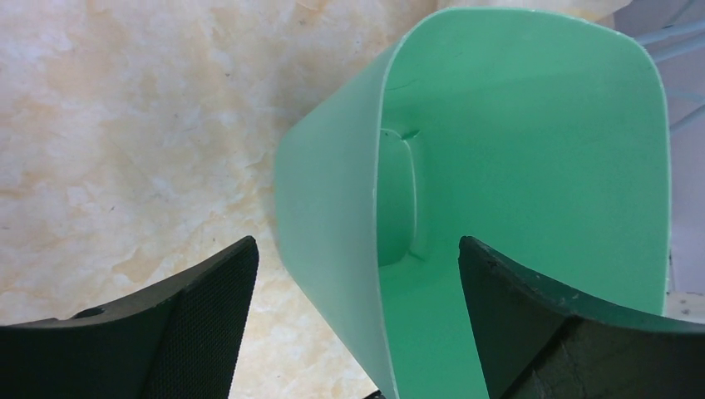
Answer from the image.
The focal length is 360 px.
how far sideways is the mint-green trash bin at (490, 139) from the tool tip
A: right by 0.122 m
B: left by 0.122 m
A
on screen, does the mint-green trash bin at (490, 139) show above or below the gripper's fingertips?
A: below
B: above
B
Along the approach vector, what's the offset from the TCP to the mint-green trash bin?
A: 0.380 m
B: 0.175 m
B
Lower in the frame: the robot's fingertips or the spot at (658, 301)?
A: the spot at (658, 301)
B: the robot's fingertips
A
